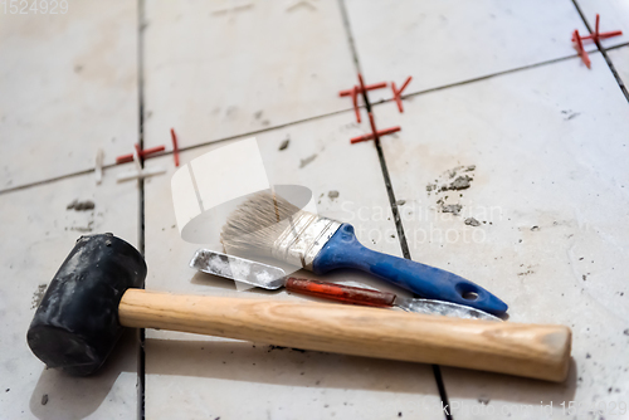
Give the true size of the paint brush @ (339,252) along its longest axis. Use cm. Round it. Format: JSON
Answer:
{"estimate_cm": 19}
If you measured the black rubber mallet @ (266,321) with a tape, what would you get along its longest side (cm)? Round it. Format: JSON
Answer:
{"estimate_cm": 31}
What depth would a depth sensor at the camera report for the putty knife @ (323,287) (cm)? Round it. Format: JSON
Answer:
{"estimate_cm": 50}
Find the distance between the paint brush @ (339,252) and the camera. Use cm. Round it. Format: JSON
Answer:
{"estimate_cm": 50}
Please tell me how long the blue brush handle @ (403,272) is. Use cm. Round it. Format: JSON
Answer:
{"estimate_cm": 12}
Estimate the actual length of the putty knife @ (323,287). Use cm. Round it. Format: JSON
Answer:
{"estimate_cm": 20}
